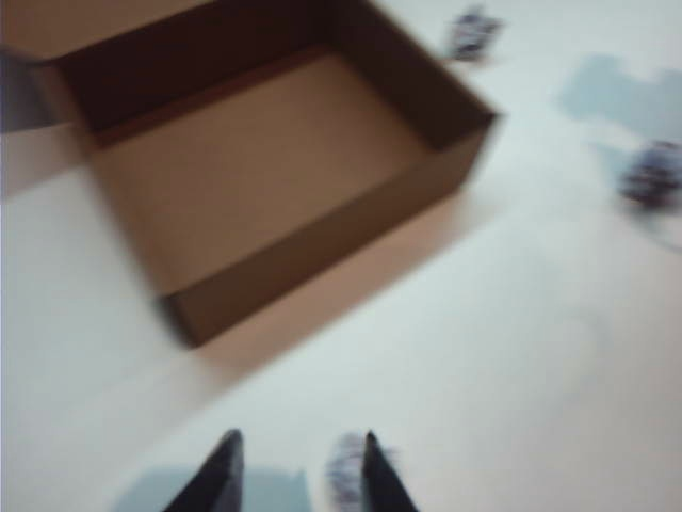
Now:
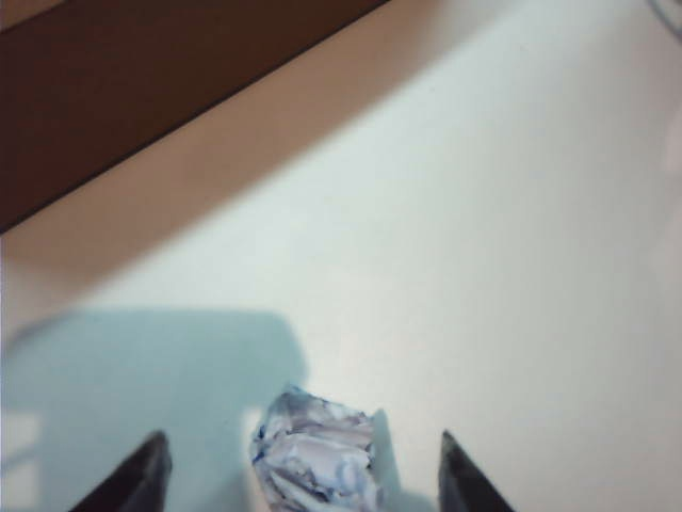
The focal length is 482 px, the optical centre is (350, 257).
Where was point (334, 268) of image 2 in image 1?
[387, 365]
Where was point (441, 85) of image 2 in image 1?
[453, 258]
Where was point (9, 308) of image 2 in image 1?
[211, 381]
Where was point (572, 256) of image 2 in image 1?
[537, 363]
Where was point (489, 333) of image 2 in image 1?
[483, 409]
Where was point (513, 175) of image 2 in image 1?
[498, 312]
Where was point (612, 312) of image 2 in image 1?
[564, 400]
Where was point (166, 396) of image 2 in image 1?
[292, 434]
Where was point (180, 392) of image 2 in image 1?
[299, 432]
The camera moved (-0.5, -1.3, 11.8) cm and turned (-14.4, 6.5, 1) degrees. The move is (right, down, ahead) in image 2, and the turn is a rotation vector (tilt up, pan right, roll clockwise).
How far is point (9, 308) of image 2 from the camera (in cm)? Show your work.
Same point in image 1: (211, 381)
Lens distortion: small
Without the rotation = (211, 381) rotated by (14.4, -6.5, -1) degrees = (156, 262)
Disparity in x = 156 - 9 = 147 px
Pixels from centre = 156 - 350 = -194 px
Depth = (focal length · move right - pixels from centre · move ahead) / disparity = (482 · (-0.5) - (-194) · 11.8) / 147 = (-241 - (-2289.2)) / 147 = 2048.2 / 147 = 13.9 cm
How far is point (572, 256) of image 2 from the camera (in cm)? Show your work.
Same point in image 1: (537, 363)
Lens distortion: small
Without the rotation = (537, 363) rotated by (14.4, -6.5, -1) degrees = (474, 236)
Disparity in x = 474 - 572 = -98 px
Pixels from centre = 474 - 350 = 124 px
Depth = (focal length · move right - pixels from centre · move ahead) / disparity = (482 · (-0.5) - 124 · 11.8) / (-98) = (-241 - 1463.2) / (-98) = -1704.2 / (-98) = 17.4 cm
